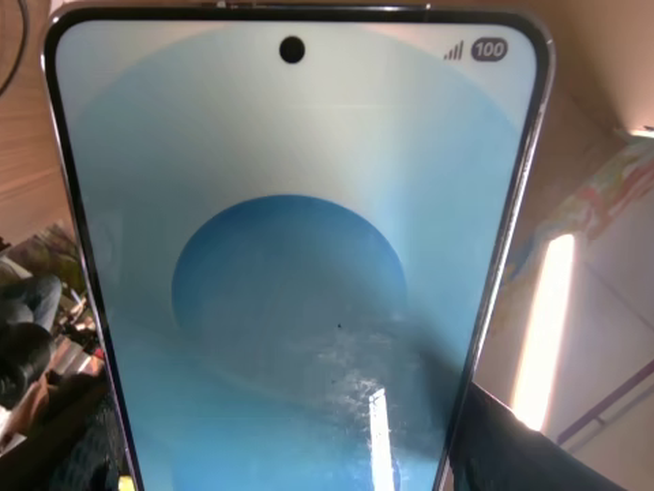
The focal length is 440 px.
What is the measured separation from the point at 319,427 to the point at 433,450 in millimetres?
25

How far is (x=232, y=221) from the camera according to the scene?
0.240 feet

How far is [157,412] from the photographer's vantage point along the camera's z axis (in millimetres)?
88

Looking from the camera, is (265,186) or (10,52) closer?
(265,186)

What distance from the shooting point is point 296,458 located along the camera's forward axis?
96 mm

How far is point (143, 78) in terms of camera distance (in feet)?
0.20

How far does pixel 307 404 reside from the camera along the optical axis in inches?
3.54

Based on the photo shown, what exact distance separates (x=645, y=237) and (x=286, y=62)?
2836 millimetres

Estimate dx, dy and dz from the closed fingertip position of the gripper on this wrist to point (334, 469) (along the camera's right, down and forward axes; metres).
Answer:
(0.011, 0.015, 0.003)

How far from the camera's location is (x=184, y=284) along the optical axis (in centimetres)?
7.7

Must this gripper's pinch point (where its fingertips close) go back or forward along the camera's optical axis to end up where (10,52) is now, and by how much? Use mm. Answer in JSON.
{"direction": "forward", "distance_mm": 225}

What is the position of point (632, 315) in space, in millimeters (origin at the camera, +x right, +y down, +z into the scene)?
(1540, 355, 2350)

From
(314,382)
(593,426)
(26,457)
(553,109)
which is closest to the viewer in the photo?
(26,457)

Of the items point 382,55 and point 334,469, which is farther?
point 334,469

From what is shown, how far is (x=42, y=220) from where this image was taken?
67.1 centimetres

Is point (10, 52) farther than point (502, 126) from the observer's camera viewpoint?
Yes

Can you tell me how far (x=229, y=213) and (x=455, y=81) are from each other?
0.131 ft

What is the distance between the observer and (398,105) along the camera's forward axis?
6.7 cm

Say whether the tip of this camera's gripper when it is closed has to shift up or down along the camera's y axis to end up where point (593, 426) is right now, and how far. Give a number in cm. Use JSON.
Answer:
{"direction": "down", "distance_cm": 89.2}

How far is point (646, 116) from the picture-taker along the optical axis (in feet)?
2.51

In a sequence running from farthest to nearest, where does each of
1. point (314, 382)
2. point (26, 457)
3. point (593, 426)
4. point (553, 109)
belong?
1. point (593, 426)
2. point (553, 109)
3. point (314, 382)
4. point (26, 457)

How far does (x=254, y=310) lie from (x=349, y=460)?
0.04 m

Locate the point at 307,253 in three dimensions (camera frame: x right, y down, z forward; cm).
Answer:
(-0.4, 0.1, 7.6)

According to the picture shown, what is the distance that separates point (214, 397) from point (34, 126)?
0.47 meters

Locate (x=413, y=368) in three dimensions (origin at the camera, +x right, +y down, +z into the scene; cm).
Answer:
(1.7, 2.4, 8.7)

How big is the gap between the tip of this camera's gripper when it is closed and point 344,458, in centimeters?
1.8
